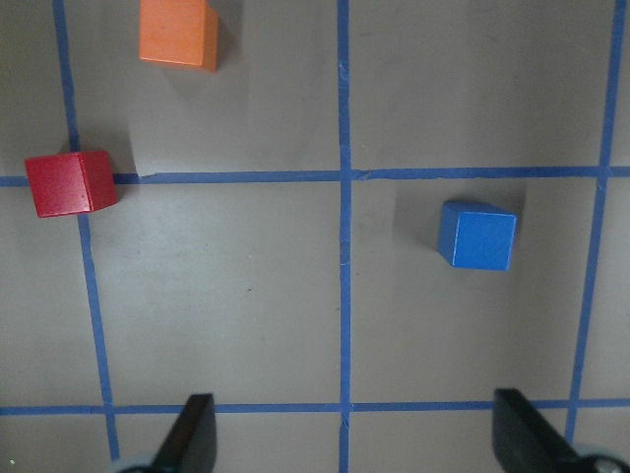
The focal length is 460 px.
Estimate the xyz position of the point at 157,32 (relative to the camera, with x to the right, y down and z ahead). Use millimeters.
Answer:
(-122, -155, 348)

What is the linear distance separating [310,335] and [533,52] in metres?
0.330

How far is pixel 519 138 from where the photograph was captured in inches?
16.31

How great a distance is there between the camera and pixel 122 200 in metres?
0.427

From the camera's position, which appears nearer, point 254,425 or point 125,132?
point 125,132

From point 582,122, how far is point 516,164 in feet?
0.221

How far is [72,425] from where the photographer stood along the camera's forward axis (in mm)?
482

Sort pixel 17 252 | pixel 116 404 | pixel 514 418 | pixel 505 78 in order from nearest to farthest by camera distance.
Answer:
pixel 514 418
pixel 505 78
pixel 17 252
pixel 116 404

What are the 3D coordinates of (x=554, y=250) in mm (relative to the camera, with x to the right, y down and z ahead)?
(228, 14, 439)

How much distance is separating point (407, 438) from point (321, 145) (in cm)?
31.8

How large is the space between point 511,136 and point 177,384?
40.5 centimetres

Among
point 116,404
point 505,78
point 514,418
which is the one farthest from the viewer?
point 116,404

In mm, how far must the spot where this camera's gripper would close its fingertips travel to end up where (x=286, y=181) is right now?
287

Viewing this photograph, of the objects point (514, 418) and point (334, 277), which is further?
point (334, 277)

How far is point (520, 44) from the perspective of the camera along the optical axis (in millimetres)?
396

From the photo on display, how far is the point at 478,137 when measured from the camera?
1.358 feet

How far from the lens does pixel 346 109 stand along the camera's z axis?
40.8 cm

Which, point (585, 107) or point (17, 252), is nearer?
point (585, 107)

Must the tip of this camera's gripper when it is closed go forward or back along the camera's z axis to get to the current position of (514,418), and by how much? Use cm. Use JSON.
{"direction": "back", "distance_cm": 3.1}

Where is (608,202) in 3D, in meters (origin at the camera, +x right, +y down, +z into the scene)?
(0.273, -0.032, 0.428)

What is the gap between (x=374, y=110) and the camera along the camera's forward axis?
0.408 meters

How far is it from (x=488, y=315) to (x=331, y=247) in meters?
0.171

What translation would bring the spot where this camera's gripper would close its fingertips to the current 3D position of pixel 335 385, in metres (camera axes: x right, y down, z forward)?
(0.007, 0.096, 0.312)

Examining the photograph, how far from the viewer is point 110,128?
41.2 cm

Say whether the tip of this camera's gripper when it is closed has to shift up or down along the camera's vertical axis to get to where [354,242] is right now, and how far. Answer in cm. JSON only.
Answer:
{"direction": "up", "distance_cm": 5.2}

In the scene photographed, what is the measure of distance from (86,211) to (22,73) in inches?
5.59

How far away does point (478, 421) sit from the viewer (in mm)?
481
